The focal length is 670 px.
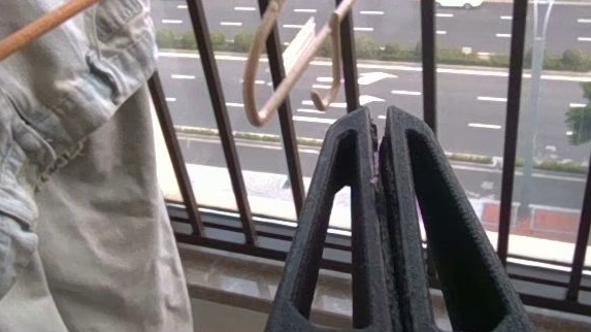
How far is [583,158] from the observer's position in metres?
1.06

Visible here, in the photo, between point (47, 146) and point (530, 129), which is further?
point (530, 129)

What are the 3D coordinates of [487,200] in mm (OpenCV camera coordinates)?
(342, 60, 1187)

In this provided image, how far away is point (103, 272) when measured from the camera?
2.504ft

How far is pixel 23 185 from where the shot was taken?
1.914 feet

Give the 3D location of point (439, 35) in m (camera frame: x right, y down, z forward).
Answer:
(0.218, -0.198, 1.007)

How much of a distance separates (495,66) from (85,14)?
2.066 feet

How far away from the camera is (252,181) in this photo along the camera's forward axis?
4.624 feet

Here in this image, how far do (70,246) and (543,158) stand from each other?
2.474ft

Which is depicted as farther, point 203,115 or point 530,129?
point 203,115

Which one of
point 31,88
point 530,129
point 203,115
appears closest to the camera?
point 31,88

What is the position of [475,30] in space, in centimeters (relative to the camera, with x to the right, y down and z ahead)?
(26.7, -20.1, 98.2)

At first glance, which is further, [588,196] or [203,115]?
[203,115]

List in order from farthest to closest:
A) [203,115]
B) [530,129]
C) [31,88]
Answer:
[203,115]
[530,129]
[31,88]

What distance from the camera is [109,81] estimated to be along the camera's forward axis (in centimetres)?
64.3

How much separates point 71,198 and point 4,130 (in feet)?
0.61

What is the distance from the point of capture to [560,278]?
1.27 meters

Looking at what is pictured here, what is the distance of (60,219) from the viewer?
28.09 inches

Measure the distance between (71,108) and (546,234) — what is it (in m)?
0.91

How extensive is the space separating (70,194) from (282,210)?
2.422 ft

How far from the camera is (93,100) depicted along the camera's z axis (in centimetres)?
61.9

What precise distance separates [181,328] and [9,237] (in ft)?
1.55

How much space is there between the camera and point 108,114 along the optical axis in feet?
2.05
